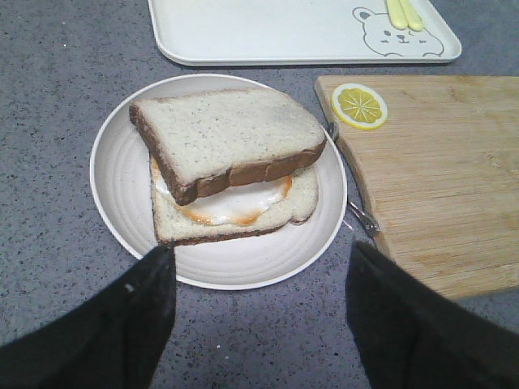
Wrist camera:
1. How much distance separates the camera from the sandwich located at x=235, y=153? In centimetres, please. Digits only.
27.9
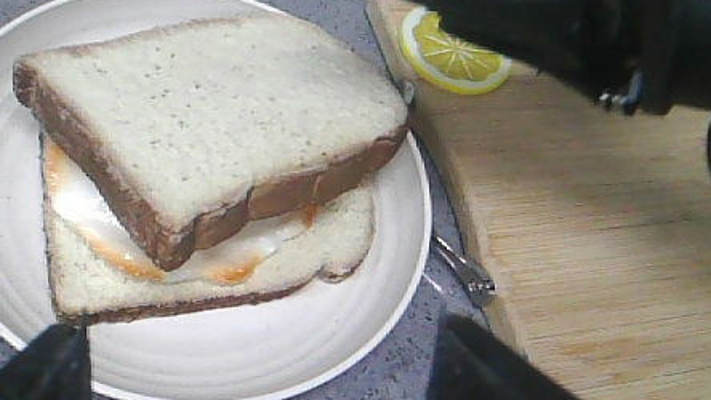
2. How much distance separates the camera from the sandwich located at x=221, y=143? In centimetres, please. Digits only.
28.3
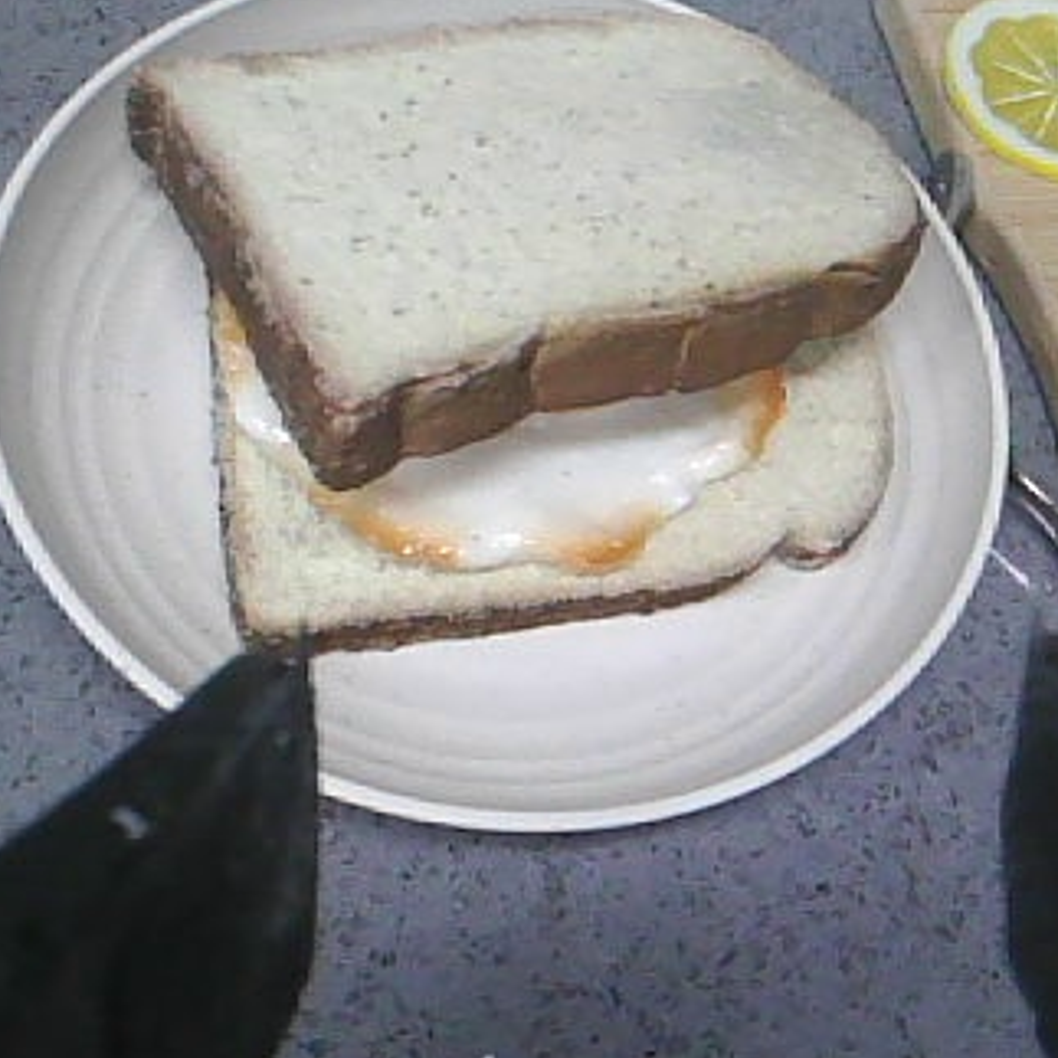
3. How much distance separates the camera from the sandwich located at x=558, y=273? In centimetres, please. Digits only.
28.0
